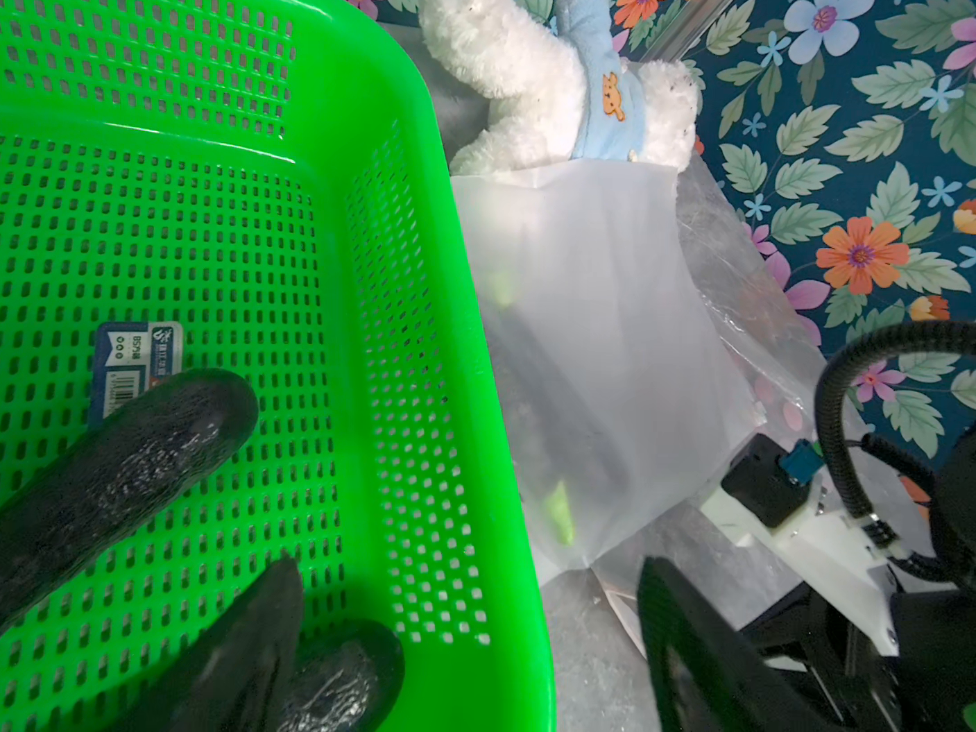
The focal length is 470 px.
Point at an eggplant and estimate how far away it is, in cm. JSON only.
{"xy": [180, 429], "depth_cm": 18.9}
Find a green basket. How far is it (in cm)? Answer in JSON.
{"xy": [138, 134], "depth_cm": 27.3}
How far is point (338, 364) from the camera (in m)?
0.271
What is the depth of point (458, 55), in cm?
32.6
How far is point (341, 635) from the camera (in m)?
0.202
